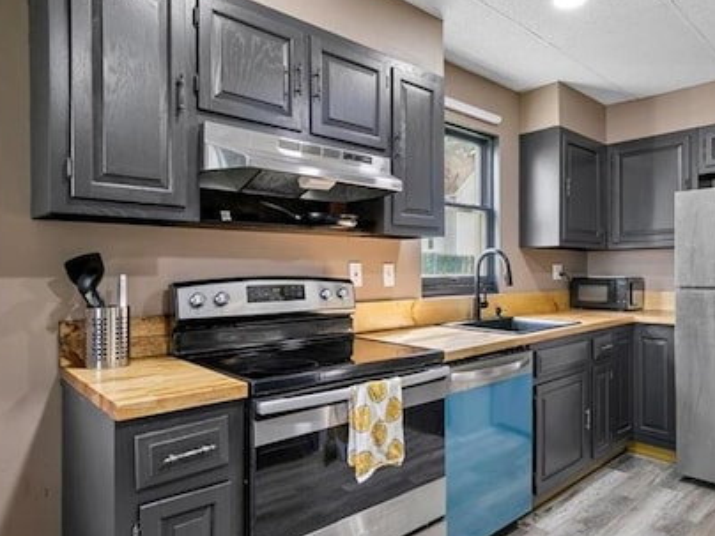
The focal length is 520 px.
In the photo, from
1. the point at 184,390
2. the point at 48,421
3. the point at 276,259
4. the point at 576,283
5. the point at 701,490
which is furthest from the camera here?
the point at 576,283

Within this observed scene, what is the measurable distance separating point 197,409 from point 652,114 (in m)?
3.70

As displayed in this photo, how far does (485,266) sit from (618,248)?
1.14m

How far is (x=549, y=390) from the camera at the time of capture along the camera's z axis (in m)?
2.58

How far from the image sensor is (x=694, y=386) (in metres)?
2.81

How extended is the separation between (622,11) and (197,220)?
7.39 ft

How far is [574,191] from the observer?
3521 millimetres

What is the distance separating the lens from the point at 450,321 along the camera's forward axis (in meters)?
3.04

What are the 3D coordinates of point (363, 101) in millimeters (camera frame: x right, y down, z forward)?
(37, -711, 2255)

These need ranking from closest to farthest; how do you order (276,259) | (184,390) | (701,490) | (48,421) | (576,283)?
(184,390)
(48,421)
(276,259)
(701,490)
(576,283)

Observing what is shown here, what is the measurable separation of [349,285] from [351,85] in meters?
0.86

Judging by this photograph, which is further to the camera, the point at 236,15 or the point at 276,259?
the point at 276,259

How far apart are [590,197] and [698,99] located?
0.97 metres

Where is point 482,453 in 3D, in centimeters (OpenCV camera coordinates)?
(55, 80, 221)

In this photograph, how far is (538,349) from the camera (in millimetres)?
2515

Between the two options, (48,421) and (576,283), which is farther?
(576,283)

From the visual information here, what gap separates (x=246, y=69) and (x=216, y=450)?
1.28 m

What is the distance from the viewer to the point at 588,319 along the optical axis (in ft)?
10.4

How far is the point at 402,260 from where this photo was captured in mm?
2785

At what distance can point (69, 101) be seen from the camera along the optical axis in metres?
1.61

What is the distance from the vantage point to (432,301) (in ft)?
9.67

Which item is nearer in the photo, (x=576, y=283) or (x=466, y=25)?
(x=466, y=25)

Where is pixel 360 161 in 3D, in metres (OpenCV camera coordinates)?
(0.02, -0.41, 2.03)
